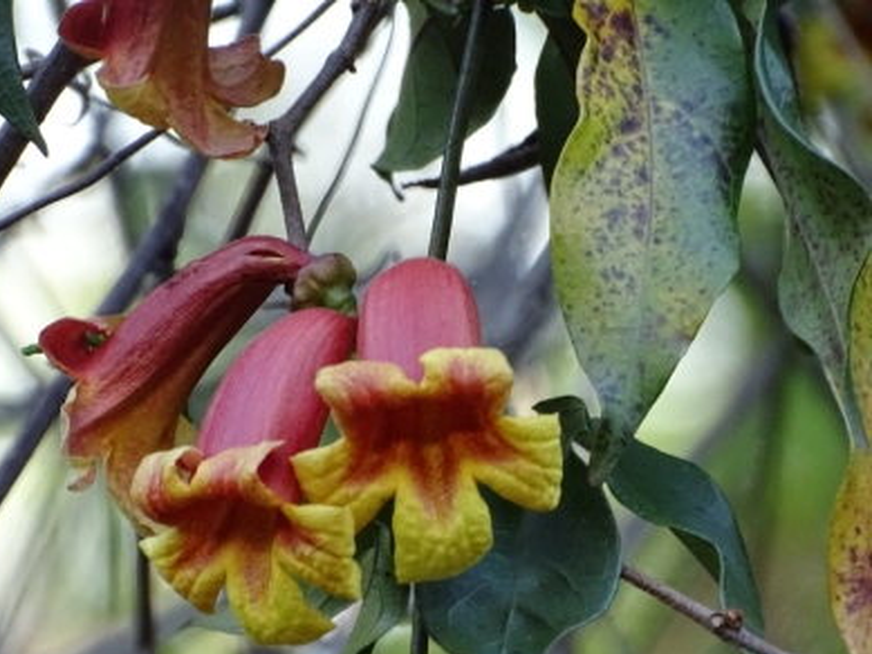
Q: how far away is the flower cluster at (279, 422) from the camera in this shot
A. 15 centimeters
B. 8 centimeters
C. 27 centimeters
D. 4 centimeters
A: C
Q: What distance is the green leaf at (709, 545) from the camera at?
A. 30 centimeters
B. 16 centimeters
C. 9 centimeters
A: A
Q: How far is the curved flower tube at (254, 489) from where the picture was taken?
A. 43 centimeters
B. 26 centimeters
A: B
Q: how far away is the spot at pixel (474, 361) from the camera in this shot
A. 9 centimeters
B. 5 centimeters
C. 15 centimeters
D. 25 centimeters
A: D
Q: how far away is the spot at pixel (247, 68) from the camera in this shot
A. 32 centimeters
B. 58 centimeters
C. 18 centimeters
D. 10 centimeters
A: A
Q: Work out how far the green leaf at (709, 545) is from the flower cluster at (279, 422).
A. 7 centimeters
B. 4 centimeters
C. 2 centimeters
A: A
